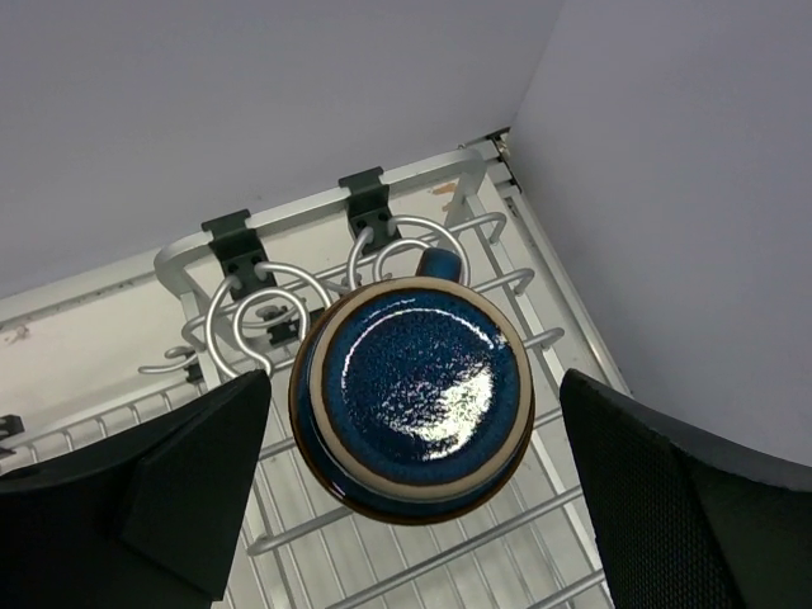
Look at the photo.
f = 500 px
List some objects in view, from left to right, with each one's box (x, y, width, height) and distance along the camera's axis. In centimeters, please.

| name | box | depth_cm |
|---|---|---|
| white wire dish rack | [0, 142, 625, 467] | 40.8 |
| blue ceramic mug | [289, 249, 245, 275] | 11.7 |

